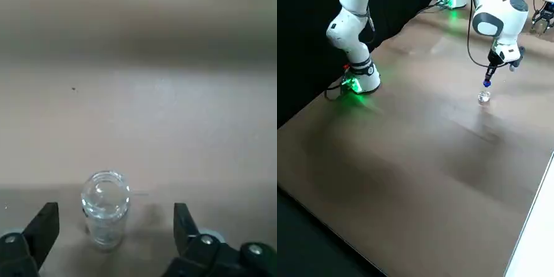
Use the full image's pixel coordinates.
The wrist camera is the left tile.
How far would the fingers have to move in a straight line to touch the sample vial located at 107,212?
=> 0.9 inches.
